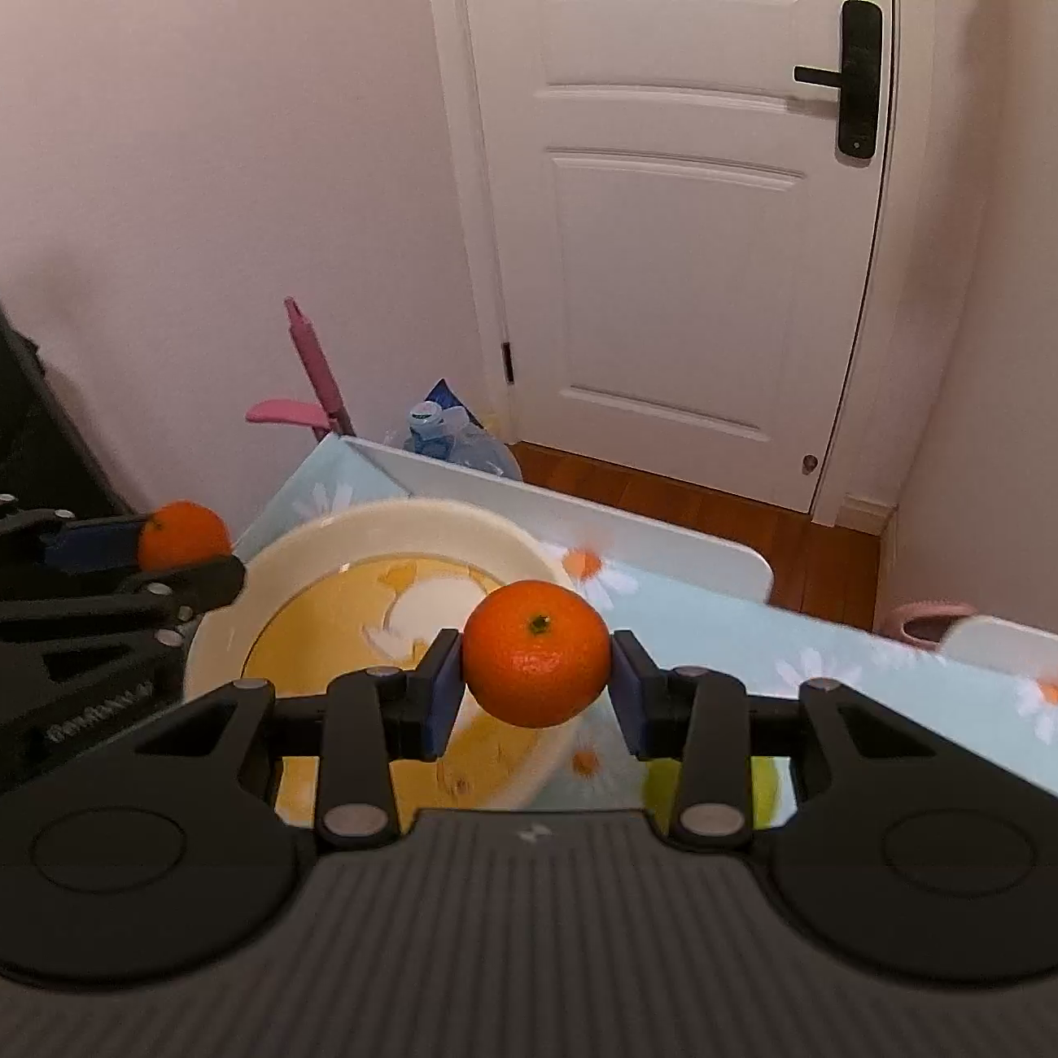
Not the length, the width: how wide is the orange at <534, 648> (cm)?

3.2 centimetres, roughly.

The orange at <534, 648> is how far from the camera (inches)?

I'd say 4.9 inches.

